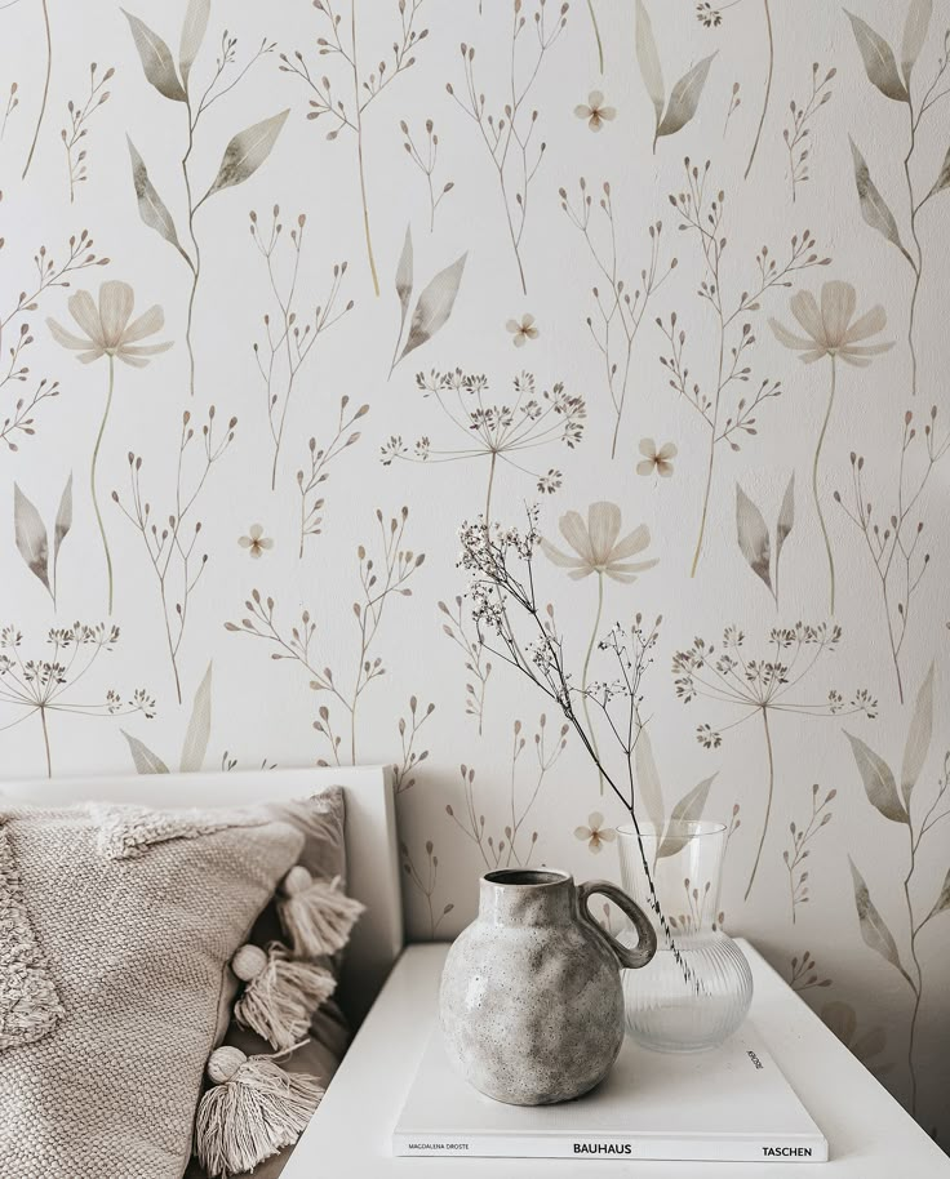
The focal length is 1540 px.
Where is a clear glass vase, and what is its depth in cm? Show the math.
Position in the image: (697, 950)
Endpoints: (671, 821), (692, 1050)
Size in the image = √((692 − 671)² + (1050 − 821)²) = 230 px
Real size ≈ 15.1 cm
Distance from the camera = focal length × real size / size in the image = 1540 × 15.1 / 230 = 101.1 cm
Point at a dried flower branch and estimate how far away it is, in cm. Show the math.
Position in the image: (551, 667)
Endpoints: (482, 520), (698, 984)
Size in the image = √((698 − 482)² + (984 − 520)²) = 512 px
Real size ≈ 40.9 cm
Distance from the camera = focal length × real size / size in the image = 1540 × 40.9 / 512 = 123.0 cm
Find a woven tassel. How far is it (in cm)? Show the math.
Position in the image: (279, 993)
Endpoints: (251, 946), (302, 1036)
Size in the image = √((302 − 251)² + (1036 − 946)²) = 103 px
Real size ≈ 7.3 cm
Distance from the camera = focal length × real size / size in the image = 1540 × 7.3 / 103 = 109.1 cm
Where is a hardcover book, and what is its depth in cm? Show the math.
Position in the image: (621, 1113)
Endpoints: (400, 1117), (803, 1106)
Size in the image = √((803 − 400)² + (1117 − 1106)²) = 403 px
Real size ≈ 24.2 cm
Distance from the camera = focal length × real size / size in the image = 1540 × 24.2 / 403 = 92.5 cm
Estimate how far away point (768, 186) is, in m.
1.23
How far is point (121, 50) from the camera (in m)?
1.26
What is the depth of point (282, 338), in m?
1.25
